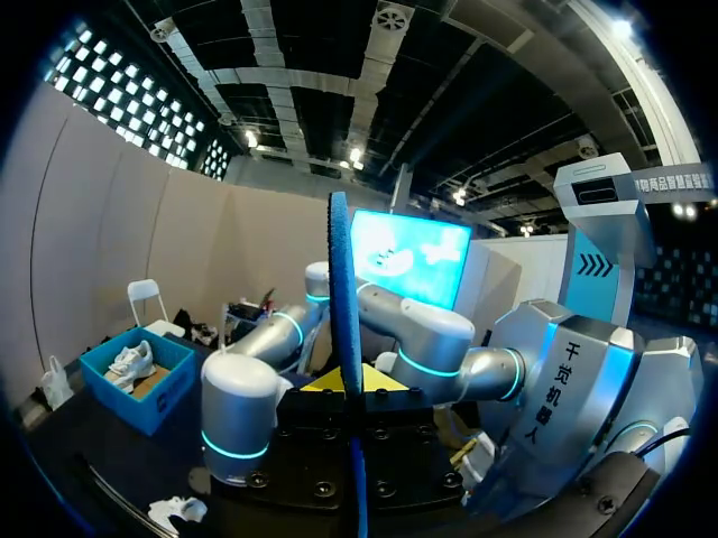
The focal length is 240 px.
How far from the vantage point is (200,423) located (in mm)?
516

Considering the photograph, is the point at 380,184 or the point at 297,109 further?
the point at 380,184

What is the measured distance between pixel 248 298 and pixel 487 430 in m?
2.552

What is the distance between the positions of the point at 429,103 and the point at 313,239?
15.551 ft

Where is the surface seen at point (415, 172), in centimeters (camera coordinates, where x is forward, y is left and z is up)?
(733.5, -198.4, 346.4)

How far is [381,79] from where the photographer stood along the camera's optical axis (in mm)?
3765

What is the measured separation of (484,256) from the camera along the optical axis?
232.6cm

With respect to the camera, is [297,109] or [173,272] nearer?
[173,272]

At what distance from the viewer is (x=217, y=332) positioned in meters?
2.105

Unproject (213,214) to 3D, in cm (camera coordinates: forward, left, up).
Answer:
(233.7, 166.5, 69.5)

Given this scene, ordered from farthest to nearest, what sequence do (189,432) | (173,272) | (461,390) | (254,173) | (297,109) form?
1. (254,173)
2. (297,109)
3. (173,272)
4. (189,432)
5. (461,390)

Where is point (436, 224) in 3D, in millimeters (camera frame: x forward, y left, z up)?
(1730, -616, 383)

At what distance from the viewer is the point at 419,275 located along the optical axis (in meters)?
1.817

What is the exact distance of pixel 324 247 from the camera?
240.5 centimetres

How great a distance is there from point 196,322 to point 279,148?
7541 mm

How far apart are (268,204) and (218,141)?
6894 mm

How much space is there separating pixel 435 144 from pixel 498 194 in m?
3.507

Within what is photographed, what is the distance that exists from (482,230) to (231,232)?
8.824 metres

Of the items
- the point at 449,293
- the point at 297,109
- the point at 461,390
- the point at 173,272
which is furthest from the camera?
the point at 297,109

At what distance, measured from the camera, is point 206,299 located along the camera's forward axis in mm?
2468

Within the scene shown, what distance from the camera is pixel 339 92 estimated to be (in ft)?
14.379

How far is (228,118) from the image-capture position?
569.4 cm

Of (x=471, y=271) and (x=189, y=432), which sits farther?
(x=471, y=271)
